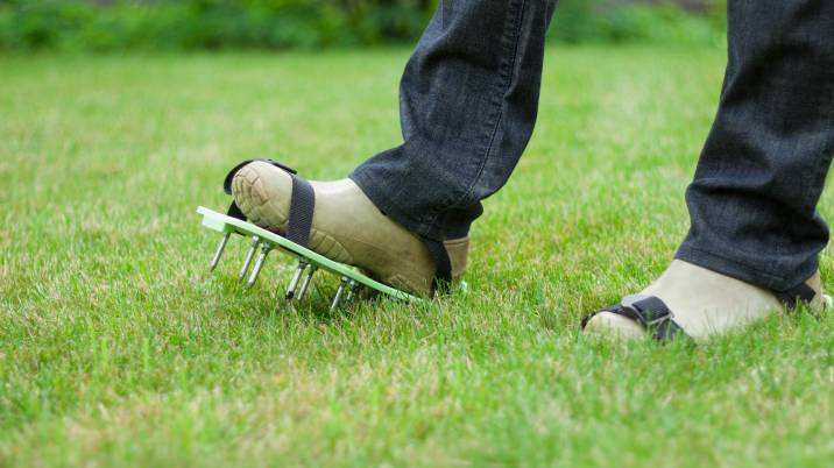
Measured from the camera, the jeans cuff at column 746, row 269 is 1.599 meters away.
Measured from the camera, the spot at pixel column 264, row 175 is 1.671 meters away.
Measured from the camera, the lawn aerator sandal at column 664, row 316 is 1.575 meters away.
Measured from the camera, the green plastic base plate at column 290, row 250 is 1.693 meters away.
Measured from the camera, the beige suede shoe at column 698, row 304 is 1.594 meters away.
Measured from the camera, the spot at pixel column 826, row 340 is 1.556 meters away.
